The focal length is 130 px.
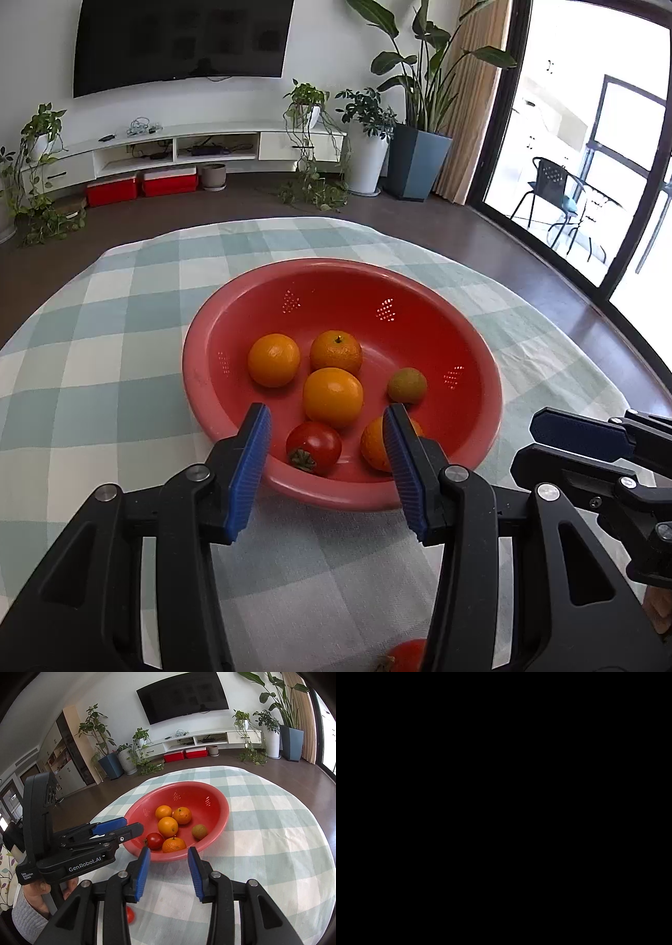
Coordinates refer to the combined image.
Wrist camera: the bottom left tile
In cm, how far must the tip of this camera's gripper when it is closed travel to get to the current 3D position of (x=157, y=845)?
9.9

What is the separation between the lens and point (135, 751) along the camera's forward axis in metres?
1.96

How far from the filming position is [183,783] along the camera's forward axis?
0.28 m

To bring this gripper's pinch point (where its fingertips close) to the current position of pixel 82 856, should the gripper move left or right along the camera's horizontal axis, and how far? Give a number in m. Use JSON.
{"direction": "left", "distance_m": 0.076}

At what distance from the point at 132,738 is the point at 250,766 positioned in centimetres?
202.5

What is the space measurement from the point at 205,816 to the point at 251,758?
1703 mm

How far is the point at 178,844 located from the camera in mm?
194

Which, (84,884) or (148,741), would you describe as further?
(148,741)

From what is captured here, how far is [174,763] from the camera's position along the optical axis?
6.470 feet

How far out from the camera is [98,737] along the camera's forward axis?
2004 millimetres

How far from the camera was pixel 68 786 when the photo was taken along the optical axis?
315.8cm

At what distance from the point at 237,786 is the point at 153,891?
12.39 inches

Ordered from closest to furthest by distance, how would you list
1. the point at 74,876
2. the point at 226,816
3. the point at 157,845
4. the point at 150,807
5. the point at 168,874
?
the point at 74,876 → the point at 226,816 → the point at 168,874 → the point at 157,845 → the point at 150,807

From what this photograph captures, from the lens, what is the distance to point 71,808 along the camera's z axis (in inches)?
92.02

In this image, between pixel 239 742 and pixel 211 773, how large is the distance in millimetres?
1564

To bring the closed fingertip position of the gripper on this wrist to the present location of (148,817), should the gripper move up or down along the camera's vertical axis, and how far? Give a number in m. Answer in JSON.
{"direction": "up", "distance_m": 0.037}

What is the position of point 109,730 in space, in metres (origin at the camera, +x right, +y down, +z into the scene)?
(-1.185, -1.757, 1.940)

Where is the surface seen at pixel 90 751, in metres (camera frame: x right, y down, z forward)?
(-1.843, -1.589, 2.339)

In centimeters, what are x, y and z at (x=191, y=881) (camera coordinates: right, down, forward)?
(3.5, 9.3, 17.1)

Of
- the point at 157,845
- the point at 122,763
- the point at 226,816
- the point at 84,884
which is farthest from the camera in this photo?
the point at 122,763

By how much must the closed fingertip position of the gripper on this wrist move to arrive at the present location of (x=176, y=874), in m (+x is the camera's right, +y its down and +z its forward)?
(0.011, 0.052, 0.058)

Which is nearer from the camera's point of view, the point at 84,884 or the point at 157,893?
the point at 84,884

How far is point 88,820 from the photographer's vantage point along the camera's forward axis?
5.131ft

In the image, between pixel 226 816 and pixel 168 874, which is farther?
pixel 168 874

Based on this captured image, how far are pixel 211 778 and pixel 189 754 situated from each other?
177.8 cm

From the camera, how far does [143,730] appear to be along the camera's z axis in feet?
5.88

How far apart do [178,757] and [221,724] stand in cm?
94.9
